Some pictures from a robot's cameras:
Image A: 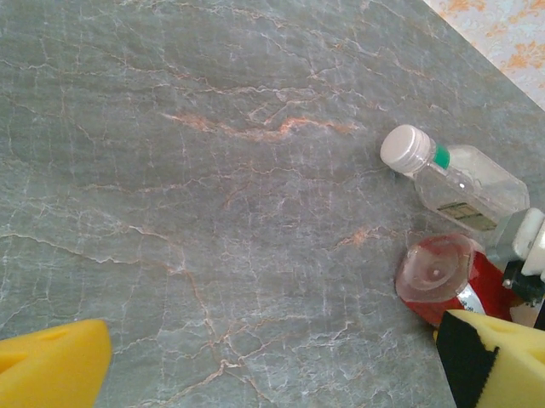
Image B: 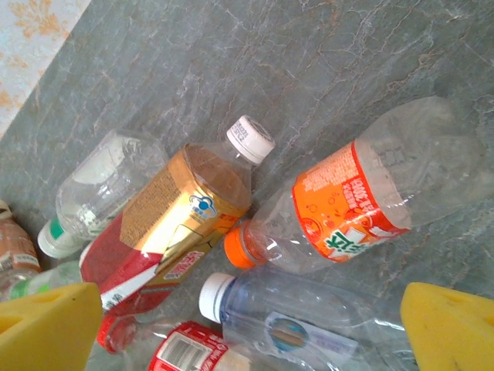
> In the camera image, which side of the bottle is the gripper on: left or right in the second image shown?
Left.
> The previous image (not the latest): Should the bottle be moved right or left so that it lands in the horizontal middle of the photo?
Left.
